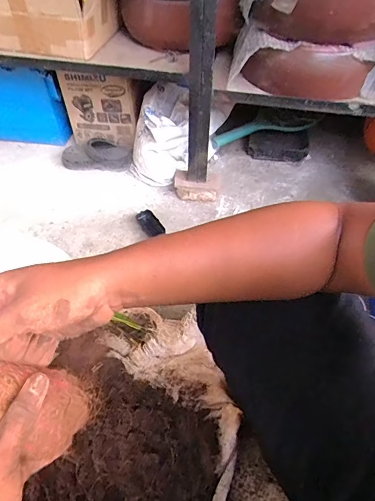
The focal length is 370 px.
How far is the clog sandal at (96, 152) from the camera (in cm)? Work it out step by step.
Edges: (61, 153), (131, 155)
Physical size ≈ 23.8 cm
Apparent size = √((131 - 61)² + (155 - 153)²) = 70 px
Depth = focal length × physical size / apparent size = 370 × 23.8 / 70 = 125.8 cm
